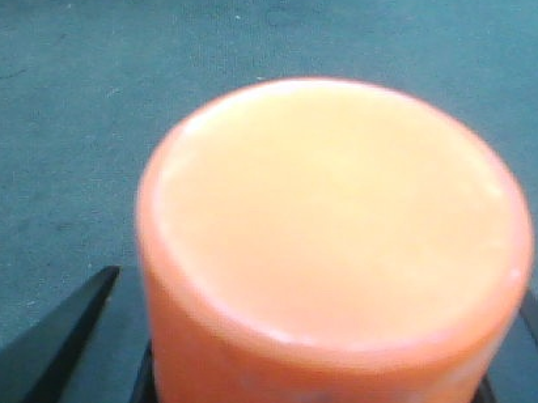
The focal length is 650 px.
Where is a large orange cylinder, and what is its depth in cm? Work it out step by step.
Position in the image: (335, 236)
Endpoints: (144, 271), (529, 271)
Size in the image = 529 - 144 = 385 px
Real size ≈ 4.5 cm
Depth = focal length × real size / size in the image = 650 × 4.5 / 385 = 7.6 cm
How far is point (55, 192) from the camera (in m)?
0.543
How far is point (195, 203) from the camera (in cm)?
8.1
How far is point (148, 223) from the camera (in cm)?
7.9
